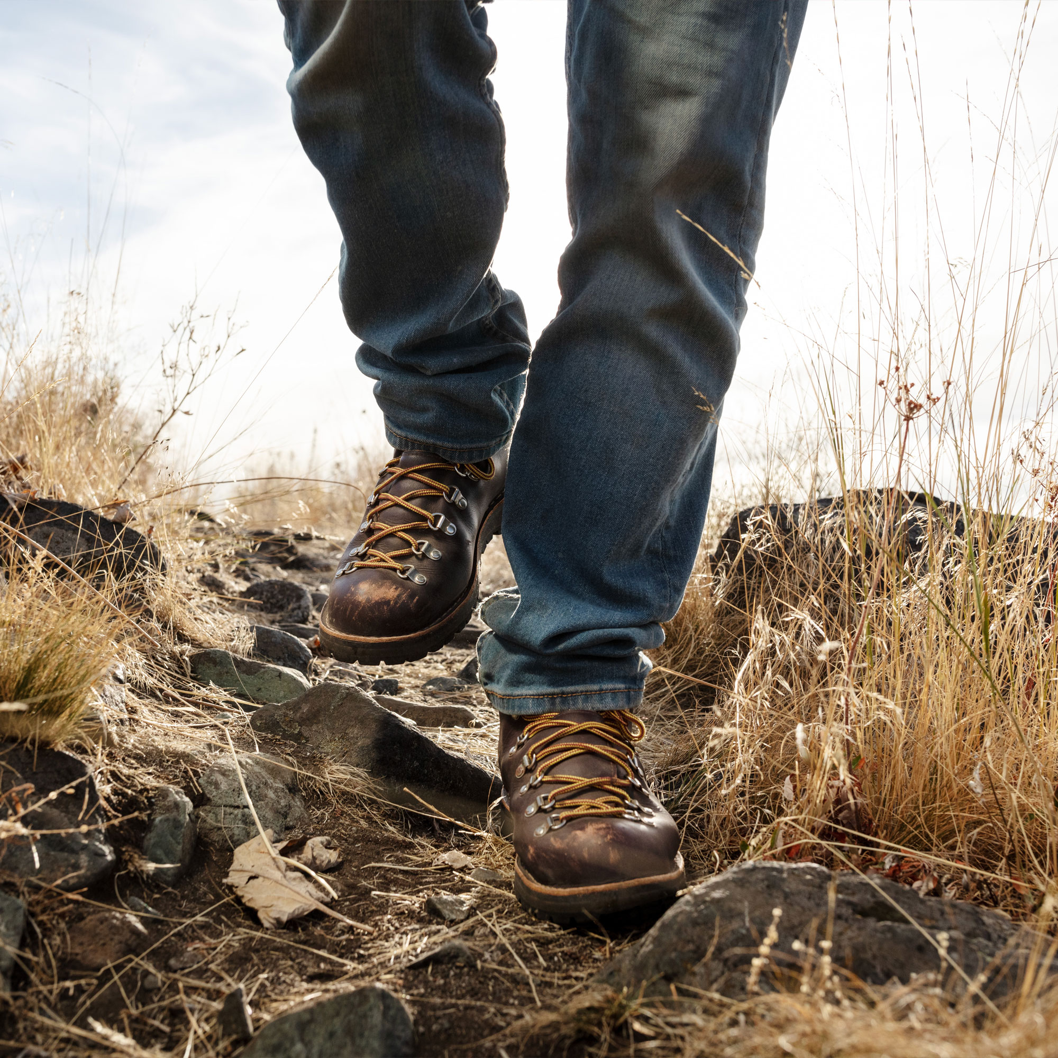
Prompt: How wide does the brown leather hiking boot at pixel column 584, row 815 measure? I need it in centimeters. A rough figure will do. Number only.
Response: 10

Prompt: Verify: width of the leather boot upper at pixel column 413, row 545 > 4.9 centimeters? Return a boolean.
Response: True

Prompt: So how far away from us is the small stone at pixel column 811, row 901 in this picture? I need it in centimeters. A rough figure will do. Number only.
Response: 76

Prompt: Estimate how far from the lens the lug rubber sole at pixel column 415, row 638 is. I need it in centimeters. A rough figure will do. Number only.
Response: 97

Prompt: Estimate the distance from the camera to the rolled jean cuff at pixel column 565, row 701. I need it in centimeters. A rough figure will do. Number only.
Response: 93

